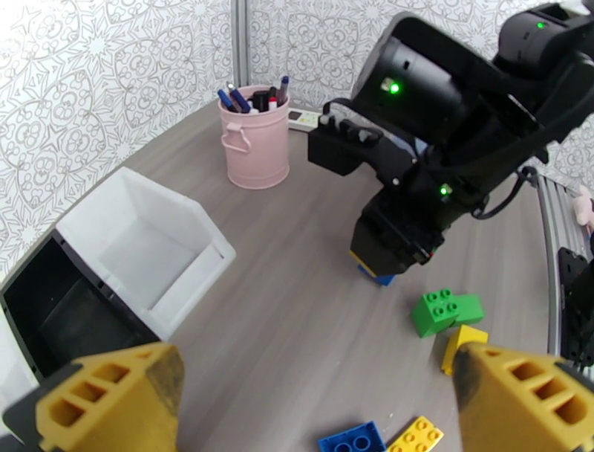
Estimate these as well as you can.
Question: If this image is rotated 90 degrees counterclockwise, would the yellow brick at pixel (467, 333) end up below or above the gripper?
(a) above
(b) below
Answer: a

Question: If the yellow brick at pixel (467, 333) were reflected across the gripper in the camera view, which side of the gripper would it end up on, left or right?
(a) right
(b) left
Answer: b

